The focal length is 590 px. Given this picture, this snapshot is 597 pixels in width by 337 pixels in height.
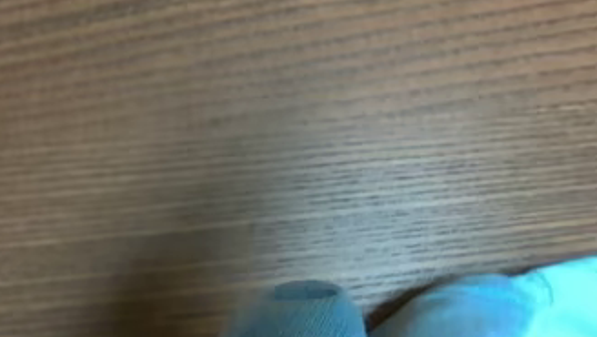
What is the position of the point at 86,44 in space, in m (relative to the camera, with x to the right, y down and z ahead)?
(-0.083, -0.048, 0.233)

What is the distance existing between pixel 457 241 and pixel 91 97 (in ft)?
0.496

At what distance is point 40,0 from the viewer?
23.6 cm

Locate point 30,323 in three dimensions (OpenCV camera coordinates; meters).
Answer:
(-0.097, 0.056, 0.213)

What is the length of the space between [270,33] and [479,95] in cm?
8.7

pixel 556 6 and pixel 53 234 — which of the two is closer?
pixel 53 234

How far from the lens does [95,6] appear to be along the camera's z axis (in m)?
0.236

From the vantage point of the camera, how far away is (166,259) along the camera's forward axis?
0.219 metres

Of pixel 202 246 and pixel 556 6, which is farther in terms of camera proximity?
pixel 556 6

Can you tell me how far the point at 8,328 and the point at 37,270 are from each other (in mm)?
23

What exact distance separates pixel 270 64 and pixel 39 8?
0.306ft

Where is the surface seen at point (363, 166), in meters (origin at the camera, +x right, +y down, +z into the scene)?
(0.025, 0.000, 0.229)

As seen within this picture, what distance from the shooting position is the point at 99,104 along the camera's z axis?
0.229 m

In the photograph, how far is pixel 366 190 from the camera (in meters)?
0.228

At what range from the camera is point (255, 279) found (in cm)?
21.9

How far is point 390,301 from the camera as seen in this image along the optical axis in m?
0.220

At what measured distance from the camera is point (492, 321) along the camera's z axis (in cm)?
20.9

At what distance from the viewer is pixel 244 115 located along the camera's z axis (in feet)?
0.758

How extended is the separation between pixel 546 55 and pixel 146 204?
0.171 m

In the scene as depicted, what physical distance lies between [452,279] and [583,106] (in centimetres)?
9.0
